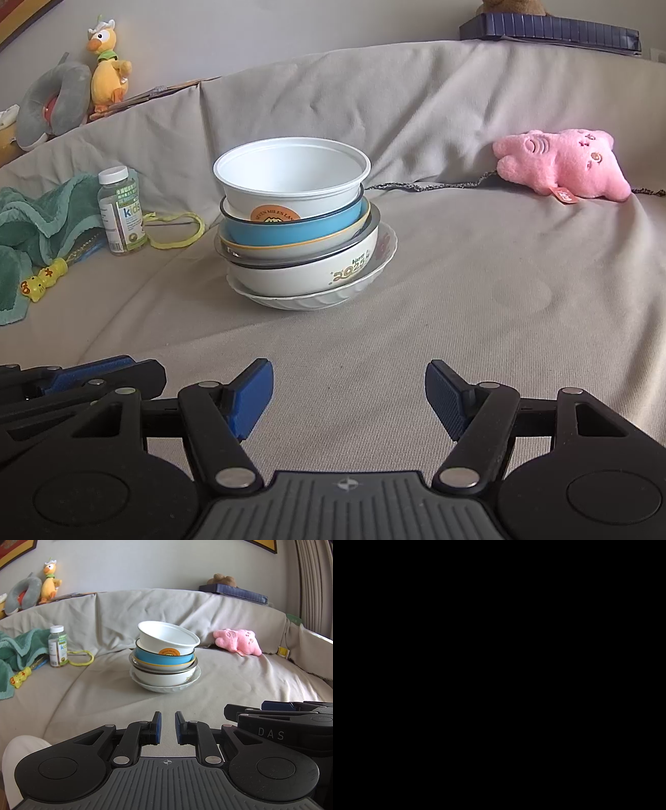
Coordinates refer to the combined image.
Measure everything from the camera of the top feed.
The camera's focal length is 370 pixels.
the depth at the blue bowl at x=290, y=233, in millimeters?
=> The estimated depth of the blue bowl at x=290, y=233 from the camera is 315 mm.
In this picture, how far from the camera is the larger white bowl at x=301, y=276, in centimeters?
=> From the viewpoint of this photo, the larger white bowl at x=301, y=276 is 33.2 cm away.
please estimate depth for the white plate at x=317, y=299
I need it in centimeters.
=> The depth of the white plate at x=317, y=299 is 35.0 cm.
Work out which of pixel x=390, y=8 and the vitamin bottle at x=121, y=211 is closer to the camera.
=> In this photo, of pixel x=390, y=8 and the vitamin bottle at x=121, y=211, the one closer to the camera is the vitamin bottle at x=121, y=211.
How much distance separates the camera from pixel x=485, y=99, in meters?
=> Pixel x=485, y=99 sits 0.603 m from the camera.
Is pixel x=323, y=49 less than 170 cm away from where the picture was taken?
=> yep
